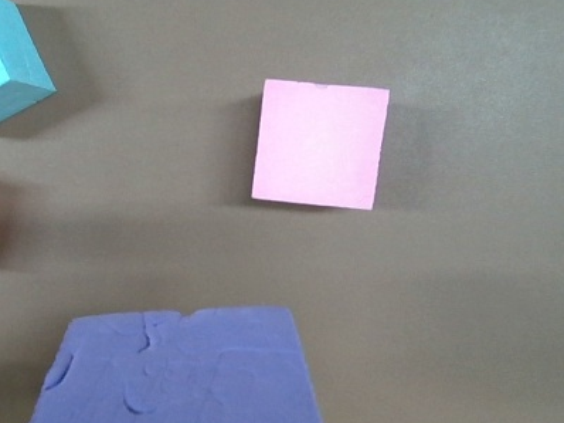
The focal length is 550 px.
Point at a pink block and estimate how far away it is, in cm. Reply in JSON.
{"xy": [320, 129], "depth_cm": 27.5}
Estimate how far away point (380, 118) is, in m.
0.27
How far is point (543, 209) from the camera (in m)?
0.33
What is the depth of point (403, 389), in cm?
35.5
